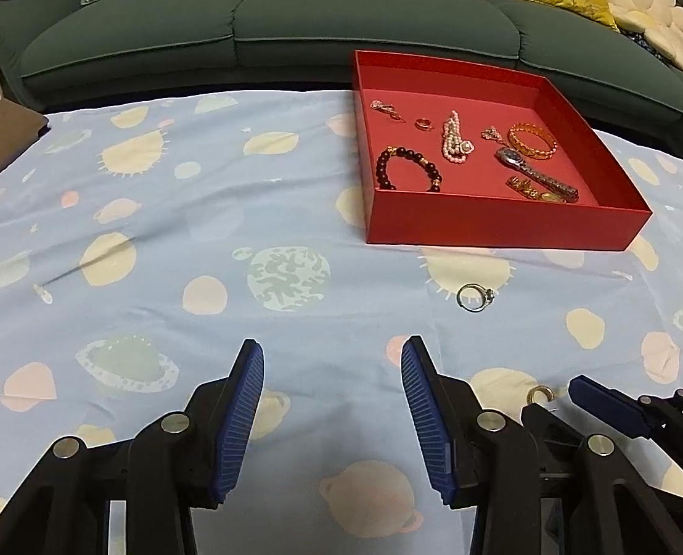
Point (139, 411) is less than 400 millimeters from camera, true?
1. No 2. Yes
2
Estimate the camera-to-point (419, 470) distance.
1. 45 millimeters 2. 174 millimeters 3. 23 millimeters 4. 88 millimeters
2
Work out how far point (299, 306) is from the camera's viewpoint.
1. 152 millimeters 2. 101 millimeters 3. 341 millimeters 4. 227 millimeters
4
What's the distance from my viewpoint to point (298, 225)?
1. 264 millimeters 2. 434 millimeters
1
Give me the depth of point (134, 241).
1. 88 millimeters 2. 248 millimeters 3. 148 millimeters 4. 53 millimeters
2
